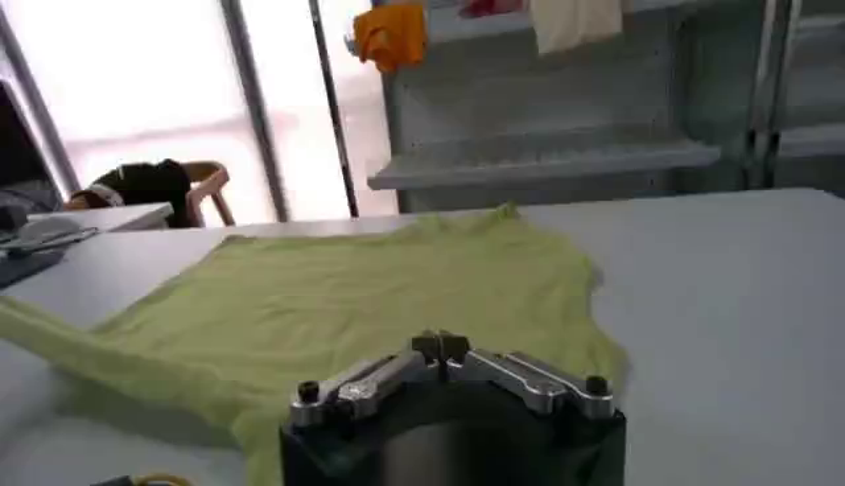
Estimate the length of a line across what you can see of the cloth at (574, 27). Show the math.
Actual span ≈ 19.0 cm
Edges: (535, 27), (621, 27)
Apparent span = 621 - 535 = 86 px
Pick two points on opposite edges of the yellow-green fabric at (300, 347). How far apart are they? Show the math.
Actual span ≈ 40.4 cm
Edges: (129, 394), (592, 269)
Apparent span = √((592 - 129)² + (394 - 269)²) = 480 px
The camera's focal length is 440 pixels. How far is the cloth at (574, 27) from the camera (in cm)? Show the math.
Depth = focal length × actual span / apparent span = 440 × 19.0 / 86 = 97.2 cm
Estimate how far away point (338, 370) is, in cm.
33.8
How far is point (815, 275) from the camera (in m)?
0.373
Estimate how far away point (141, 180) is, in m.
1.815
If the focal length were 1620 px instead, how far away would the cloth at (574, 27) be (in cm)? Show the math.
Depth = focal length × actual span / apparent span = 1620 × 19.0 / 86 = 357.9 cm
